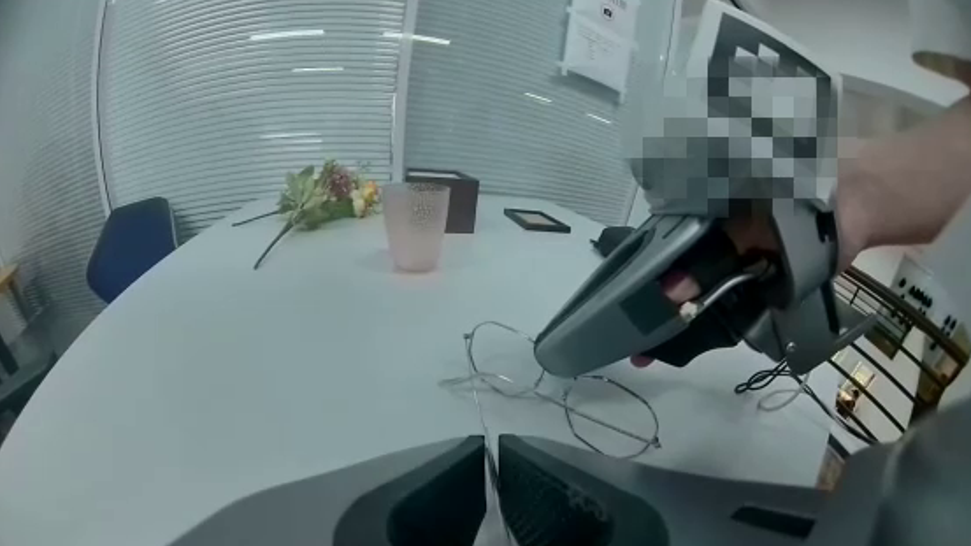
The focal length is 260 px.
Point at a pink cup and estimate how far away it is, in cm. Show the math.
Position in the image: (415, 209)
Edge pixels: (387, 227), (443, 227)
Apparent size = 443 - 387 = 56 px
Physical size ≈ 6.1 cm
Depth = focal length · physical size / apparent size = 260 · 6.1 / 56 = 28.3 cm
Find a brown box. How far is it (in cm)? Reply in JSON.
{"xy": [462, 188], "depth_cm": 42.0}
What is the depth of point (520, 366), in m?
0.199
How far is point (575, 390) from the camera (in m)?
0.184
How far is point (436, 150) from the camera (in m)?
0.764
